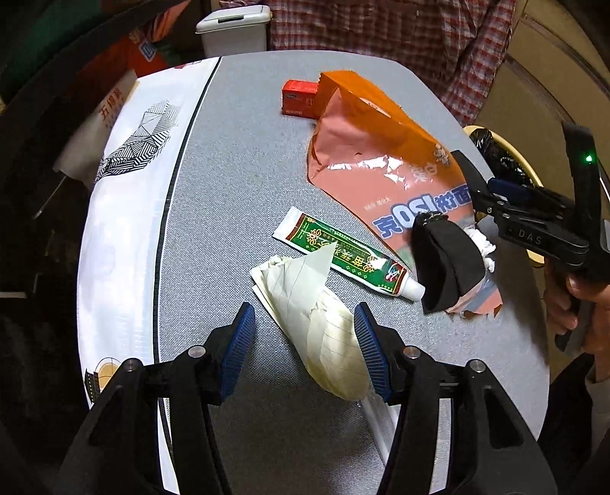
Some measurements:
what depth is the crumpled cream paper wad seen at (320, 324) at
Answer in mm.
Answer: 118 mm
Of the black strap seen at (442, 263) and the surface at (393, 368), is the latter farther from the camera?
Answer: No
Depth reading at the white printed sheet seen at (126, 198)? Answer in mm.
Answer: 168 mm
checking depth order, the grey table seen at (236, 160) or the green toothpaste tube seen at (343, 255) nearer the camera?
Answer: The green toothpaste tube
Along the viewing direction, how far away is the orange snack bag seen at (381, 168)? Answer in mm.
Answer: 195 mm
